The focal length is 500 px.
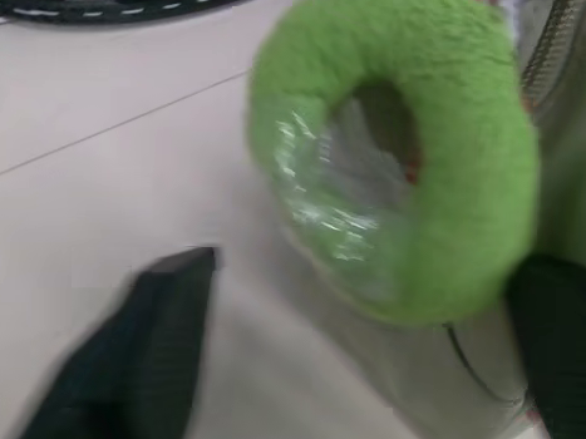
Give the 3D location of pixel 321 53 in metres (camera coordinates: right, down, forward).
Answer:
(0.005, -0.030, 0.090)

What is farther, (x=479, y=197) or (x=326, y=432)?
(x=326, y=432)

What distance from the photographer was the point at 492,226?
80mm

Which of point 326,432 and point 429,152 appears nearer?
point 429,152

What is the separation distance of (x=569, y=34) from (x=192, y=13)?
14.07 inches

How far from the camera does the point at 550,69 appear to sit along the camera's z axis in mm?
93

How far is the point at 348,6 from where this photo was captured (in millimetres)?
87

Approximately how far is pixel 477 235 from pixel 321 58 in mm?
42

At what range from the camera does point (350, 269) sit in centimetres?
9.2

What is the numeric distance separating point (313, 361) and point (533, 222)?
128 mm

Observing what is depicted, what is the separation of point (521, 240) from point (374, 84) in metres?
0.04

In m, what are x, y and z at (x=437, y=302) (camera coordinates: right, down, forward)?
(0.025, 0.015, 0.086)

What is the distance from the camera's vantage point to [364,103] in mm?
93

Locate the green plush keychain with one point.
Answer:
(413, 138)

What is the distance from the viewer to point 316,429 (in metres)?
0.18

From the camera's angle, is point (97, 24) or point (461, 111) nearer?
point (461, 111)

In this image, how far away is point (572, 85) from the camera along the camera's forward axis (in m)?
0.09

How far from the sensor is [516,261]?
8.4 centimetres
